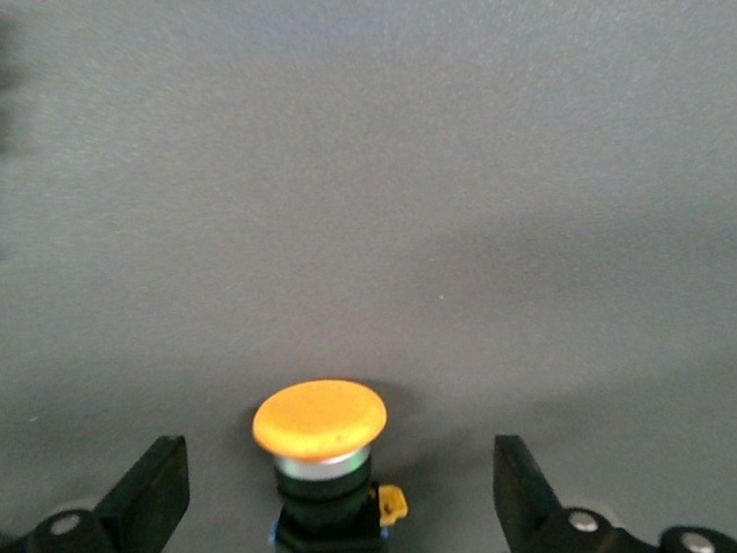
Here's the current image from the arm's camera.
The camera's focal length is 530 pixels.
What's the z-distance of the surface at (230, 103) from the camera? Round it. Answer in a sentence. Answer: The photo places the surface at (230, 103) at a depth of 0.16 metres.
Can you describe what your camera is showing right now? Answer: A push button with a round yellow-orange top and a dark body sits on a plain grey surface, between the two black fingers of my gripper.
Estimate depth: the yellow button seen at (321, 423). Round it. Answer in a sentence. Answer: From the viewpoint of this photo, the yellow button seen at (321, 423) is 0.16 metres away.
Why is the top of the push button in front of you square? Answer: It isn't square; the top of the button is round.
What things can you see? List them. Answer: A yellow-orange push button, a grey surface and my two black gripper fingers.
